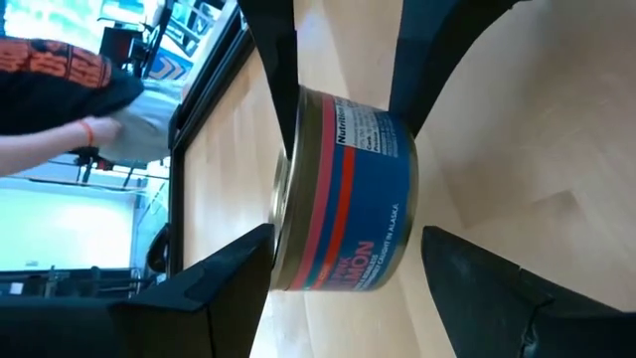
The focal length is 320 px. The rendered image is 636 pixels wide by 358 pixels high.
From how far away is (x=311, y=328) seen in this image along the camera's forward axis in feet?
0.783

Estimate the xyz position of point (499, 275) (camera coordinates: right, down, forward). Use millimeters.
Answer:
(38, 20, 68)

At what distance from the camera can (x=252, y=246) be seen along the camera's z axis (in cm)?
8.4

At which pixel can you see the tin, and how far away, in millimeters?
(349,179), 100 millimeters

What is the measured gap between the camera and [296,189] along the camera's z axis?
0.098 metres

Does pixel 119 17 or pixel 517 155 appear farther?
pixel 119 17

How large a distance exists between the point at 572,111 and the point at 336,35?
0.193 metres

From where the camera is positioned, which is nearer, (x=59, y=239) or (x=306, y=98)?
(x=306, y=98)

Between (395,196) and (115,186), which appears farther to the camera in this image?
(115,186)

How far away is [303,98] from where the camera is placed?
111 mm

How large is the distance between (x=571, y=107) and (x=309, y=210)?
0.121m

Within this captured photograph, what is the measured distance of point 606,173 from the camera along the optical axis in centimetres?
12.2

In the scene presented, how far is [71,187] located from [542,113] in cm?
539.2

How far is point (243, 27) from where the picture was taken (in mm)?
382

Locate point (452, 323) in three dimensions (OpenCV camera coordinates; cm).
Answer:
(3.5, 3.8, 8.5)

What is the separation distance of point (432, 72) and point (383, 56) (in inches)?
4.66

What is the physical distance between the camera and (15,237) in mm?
3626

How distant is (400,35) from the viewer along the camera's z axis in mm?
139
